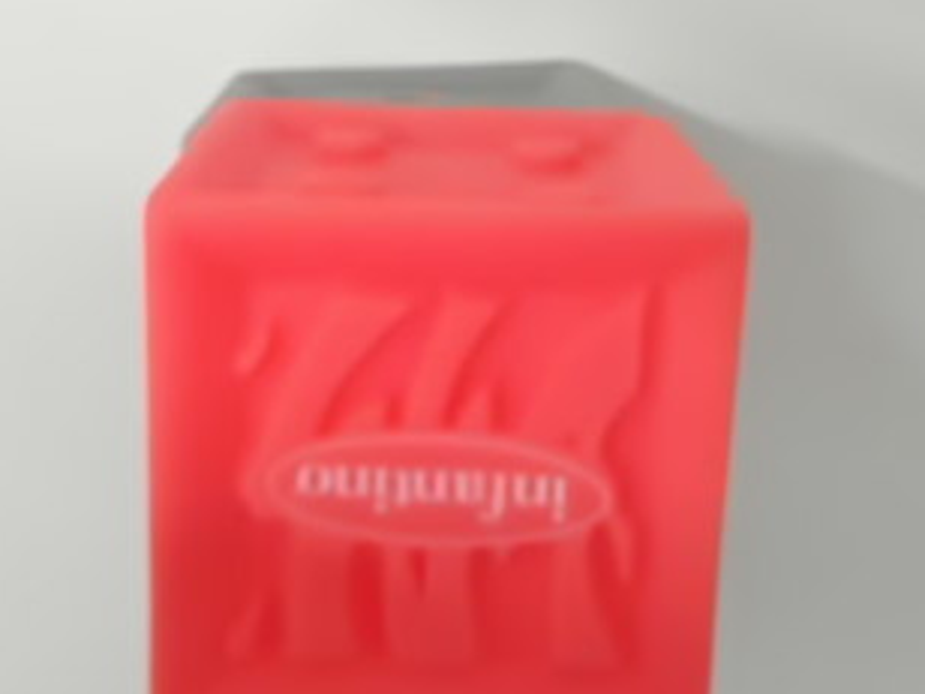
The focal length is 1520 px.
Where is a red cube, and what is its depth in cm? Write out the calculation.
Location: (448, 322)
Endpoints: (151, 412), (727, 430)
Apparent span = √((727 − 151)² + (430 − 412)²) = 576 px
Physical span ≈ 5.3 cm
Depth = focal length × physical span ÷ apparent span = 1520 × 5.3 ÷ 576 = 14.0 cm
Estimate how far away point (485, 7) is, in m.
0.231
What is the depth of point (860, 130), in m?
0.237
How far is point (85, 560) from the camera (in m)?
0.256
